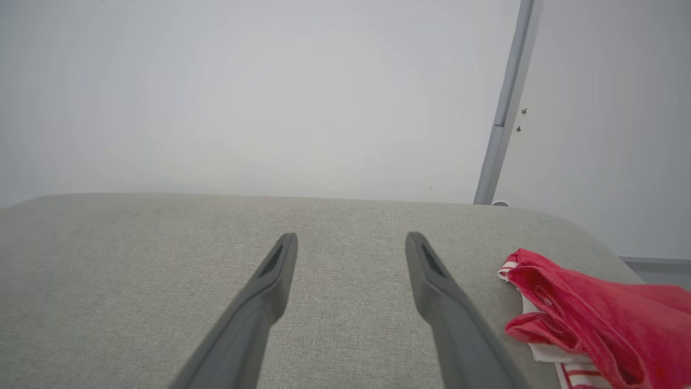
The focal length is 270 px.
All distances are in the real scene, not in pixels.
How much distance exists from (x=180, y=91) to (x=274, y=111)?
20.6 centimetres

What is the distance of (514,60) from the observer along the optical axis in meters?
0.493

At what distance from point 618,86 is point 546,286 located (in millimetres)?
557

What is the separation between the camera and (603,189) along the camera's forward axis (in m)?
0.613

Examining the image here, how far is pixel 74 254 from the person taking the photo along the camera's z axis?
0.337m

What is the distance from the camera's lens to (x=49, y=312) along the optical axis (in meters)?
0.255

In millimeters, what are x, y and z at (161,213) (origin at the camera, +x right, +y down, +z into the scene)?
(-296, 32, 426)

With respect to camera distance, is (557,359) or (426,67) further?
(426,67)

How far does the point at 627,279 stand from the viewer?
291 millimetres

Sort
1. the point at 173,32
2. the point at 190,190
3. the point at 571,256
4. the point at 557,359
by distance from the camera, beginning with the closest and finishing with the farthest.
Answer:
the point at 557,359, the point at 571,256, the point at 173,32, the point at 190,190

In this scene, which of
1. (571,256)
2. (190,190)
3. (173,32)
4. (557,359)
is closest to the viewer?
(557,359)

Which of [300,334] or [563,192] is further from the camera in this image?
[563,192]

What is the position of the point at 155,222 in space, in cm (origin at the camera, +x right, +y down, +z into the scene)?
(-28.8, 4.4, 40.0)

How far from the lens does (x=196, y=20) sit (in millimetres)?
492

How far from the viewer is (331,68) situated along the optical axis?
524 millimetres

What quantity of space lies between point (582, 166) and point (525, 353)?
57.6 centimetres

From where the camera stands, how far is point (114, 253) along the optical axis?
332 mm

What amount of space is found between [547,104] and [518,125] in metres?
0.065

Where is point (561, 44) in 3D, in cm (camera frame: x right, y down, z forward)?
(40.3, -27.7, 48.1)

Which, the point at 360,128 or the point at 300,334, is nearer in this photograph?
the point at 300,334

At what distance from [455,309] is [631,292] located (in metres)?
0.291

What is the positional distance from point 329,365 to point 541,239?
324 mm

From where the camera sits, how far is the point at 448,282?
0.269 ft
